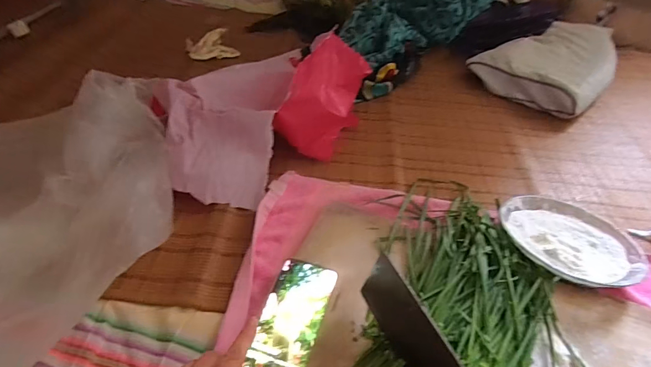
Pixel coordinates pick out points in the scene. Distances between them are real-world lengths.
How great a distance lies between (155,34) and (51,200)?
67.4cm

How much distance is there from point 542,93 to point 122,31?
41.01 inches

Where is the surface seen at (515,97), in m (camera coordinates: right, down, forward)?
(0.437, -0.196, 0.864)

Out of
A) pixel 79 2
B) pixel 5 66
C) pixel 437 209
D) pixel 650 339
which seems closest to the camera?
pixel 650 339

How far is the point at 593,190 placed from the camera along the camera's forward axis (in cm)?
65.1

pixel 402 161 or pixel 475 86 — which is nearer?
pixel 402 161

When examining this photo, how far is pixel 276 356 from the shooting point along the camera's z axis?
0.409 m

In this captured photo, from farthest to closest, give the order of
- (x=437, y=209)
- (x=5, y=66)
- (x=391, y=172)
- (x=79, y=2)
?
(x=79, y=2)
(x=5, y=66)
(x=391, y=172)
(x=437, y=209)

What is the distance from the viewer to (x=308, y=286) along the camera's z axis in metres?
0.468

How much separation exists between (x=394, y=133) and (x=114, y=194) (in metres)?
0.508

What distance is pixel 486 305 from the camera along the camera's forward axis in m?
0.424

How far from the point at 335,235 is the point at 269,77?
0.354 m

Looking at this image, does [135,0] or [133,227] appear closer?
[133,227]

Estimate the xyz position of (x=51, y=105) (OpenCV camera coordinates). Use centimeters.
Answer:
(-57.4, -16.4, 78.9)

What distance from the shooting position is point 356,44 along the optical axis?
33.32 inches

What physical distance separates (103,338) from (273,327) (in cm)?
19.7

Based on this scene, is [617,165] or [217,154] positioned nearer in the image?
[217,154]

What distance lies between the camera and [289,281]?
0.472 meters

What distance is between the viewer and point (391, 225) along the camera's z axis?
0.547m

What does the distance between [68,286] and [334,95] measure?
1.598ft

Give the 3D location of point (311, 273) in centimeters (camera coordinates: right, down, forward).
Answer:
(-1.8, 11.5, 47.9)

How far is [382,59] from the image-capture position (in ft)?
2.735

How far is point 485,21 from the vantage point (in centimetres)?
105.8
